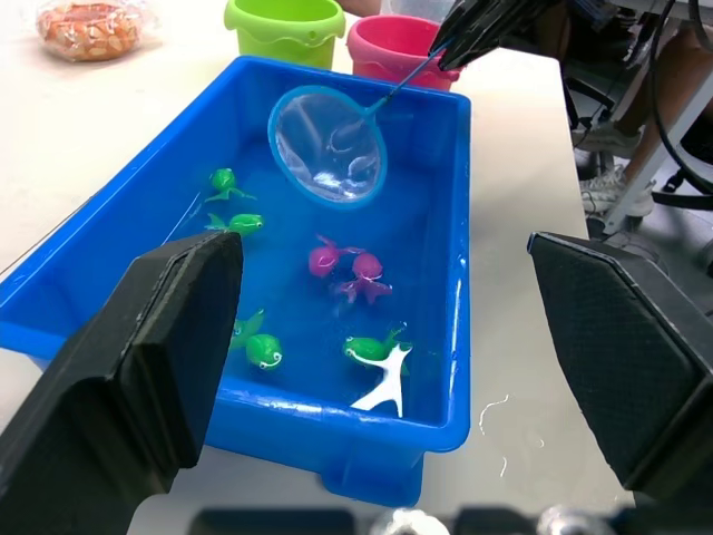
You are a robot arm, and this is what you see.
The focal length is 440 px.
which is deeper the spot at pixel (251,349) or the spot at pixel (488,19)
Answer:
The spot at pixel (488,19).
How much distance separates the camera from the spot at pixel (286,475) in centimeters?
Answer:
18.8 cm.
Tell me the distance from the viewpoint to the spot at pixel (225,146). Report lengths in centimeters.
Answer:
31.0 cm.
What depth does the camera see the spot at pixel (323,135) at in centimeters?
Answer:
26.0 cm.
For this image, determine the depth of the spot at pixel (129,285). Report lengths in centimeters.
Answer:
6.6 cm.
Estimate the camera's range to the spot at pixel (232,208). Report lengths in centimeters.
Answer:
29.2 cm.
